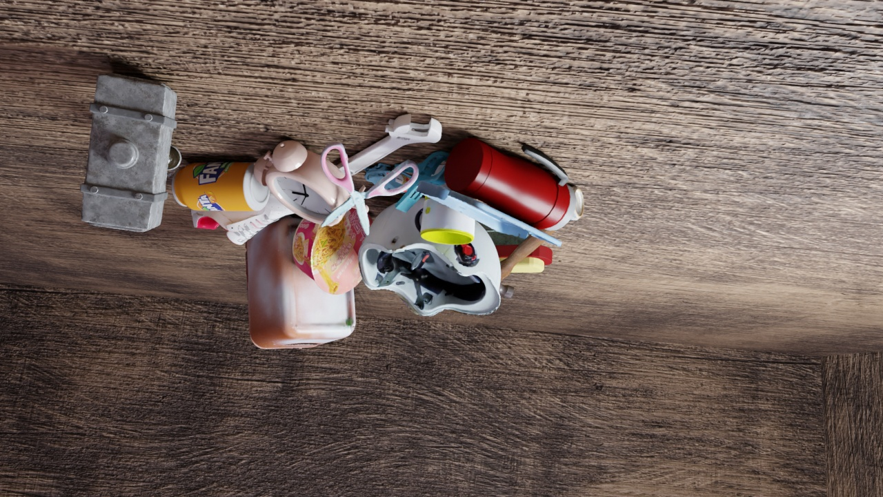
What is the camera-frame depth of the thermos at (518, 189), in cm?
89.9
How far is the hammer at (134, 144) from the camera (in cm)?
86.7
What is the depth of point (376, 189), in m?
0.91
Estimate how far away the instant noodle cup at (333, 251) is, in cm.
123.3
